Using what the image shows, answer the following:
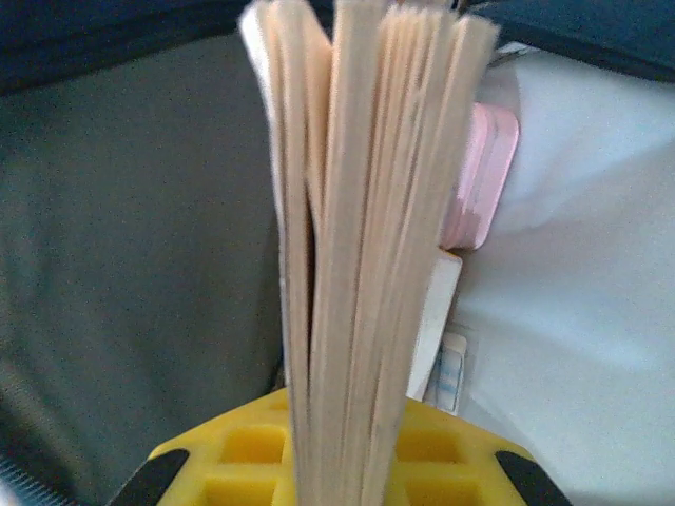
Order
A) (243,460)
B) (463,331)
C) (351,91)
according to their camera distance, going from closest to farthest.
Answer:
(351,91), (243,460), (463,331)

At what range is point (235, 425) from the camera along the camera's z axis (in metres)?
0.071

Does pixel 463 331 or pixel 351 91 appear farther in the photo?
pixel 463 331

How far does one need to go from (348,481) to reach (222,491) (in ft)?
0.057

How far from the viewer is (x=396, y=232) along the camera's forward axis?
4.8 centimetres

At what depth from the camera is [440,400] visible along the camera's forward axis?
246 mm

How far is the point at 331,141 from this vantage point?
0.046 metres

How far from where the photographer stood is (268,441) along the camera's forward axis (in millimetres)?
71

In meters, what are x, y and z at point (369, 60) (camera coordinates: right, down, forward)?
(0.003, -0.020, 0.044)

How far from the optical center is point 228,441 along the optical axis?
0.217 feet

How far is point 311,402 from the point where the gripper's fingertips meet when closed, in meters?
0.043

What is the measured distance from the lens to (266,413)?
76mm

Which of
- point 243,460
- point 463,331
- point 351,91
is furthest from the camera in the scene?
point 463,331

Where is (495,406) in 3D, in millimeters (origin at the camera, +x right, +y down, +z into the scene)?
(80, 82, 214)

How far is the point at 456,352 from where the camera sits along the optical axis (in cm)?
23.7

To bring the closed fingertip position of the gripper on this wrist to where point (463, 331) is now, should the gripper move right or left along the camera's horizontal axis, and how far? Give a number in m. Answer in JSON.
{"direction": "right", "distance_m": 0.070}

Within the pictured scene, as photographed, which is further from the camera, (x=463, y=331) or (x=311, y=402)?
(x=463, y=331)

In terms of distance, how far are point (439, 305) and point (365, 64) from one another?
0.193 m

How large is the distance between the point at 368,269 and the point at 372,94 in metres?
0.020

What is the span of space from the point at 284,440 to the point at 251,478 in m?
0.012

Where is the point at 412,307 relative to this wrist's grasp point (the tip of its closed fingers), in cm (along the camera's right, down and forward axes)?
(0.8, -2.8, -4.3)

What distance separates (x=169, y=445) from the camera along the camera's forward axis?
6.5 cm

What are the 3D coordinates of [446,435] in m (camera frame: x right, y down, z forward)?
(0.017, 0.031, 0.068)

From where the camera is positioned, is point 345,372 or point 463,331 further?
point 463,331

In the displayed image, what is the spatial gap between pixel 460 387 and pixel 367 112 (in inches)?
8.78
